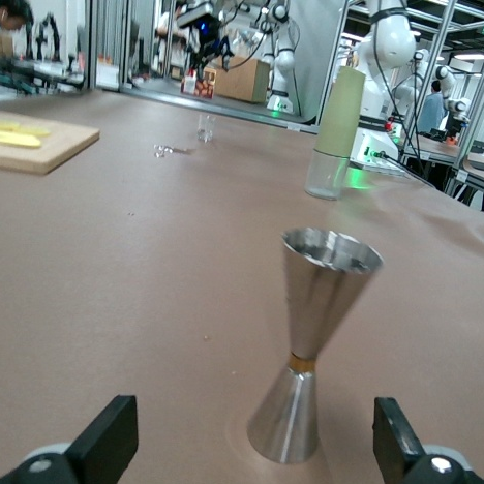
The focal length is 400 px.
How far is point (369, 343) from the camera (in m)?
0.331
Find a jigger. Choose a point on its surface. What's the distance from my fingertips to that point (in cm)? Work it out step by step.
Where the fingertips would meet: pixel (257, 403), depth ≈ 16.4 cm
Jigger: pixel (342, 259), depth ≈ 19.9 cm
Forward = object depth - fingertip depth = 19.9 - 16.4 = 3.5 cm
Right of the fingertips ≈ 4.0 cm
Down from the fingertips ≈ -5.9 cm
Straight-line distance = √(forward² + right² + down²) = √(3.5² + 4.0² + (-5.9)²) = 7.9 cm
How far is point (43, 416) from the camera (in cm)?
20.3
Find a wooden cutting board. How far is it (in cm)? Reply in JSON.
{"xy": [68, 139], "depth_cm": 70.6}
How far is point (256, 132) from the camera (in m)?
1.512
